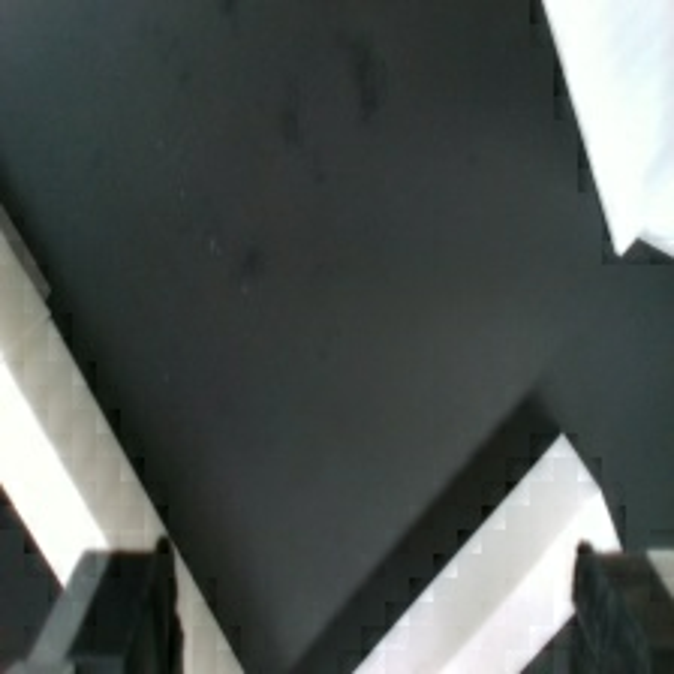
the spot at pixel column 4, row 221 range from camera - 18cm.
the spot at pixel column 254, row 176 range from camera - 18cm.
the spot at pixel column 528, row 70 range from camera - 18cm.
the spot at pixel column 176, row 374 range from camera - 20cm.
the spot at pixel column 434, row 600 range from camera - 21cm.
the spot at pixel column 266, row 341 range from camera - 20cm.
